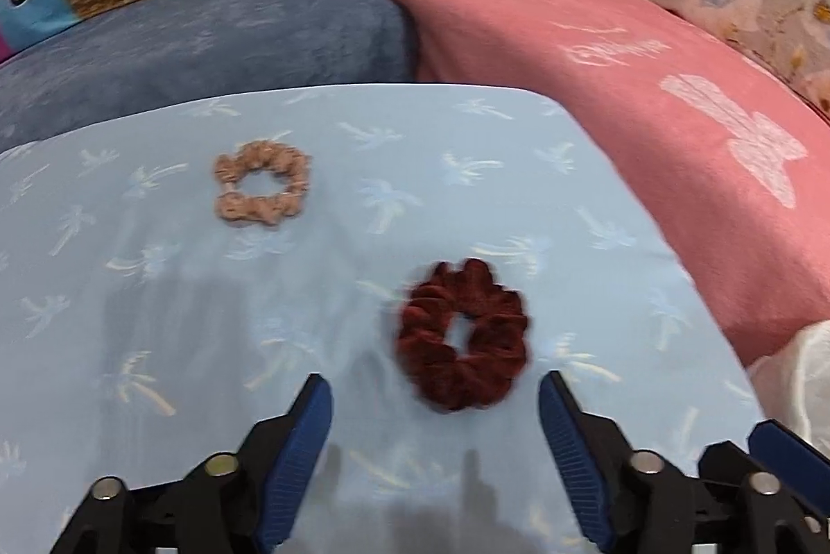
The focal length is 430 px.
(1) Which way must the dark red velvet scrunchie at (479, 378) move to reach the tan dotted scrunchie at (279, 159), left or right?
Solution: Left.
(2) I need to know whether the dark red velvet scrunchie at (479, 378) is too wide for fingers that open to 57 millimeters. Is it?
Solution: Yes.
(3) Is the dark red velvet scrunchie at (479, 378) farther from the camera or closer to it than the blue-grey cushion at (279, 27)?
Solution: Closer.
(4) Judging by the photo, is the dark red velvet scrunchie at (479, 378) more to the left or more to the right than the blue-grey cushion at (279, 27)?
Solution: Right.
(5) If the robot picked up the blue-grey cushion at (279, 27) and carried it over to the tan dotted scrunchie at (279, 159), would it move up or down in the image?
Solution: Down.
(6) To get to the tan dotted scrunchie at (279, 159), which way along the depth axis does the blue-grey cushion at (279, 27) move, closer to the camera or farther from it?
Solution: Closer.
